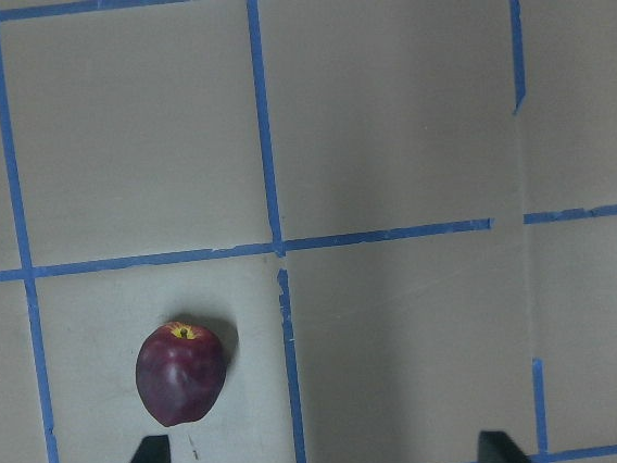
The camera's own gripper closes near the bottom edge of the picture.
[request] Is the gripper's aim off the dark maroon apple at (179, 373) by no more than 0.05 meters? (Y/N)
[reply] N
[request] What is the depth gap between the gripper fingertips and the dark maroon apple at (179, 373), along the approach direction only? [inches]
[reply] 9.9
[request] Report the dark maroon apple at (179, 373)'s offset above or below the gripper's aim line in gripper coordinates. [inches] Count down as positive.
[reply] 2.5
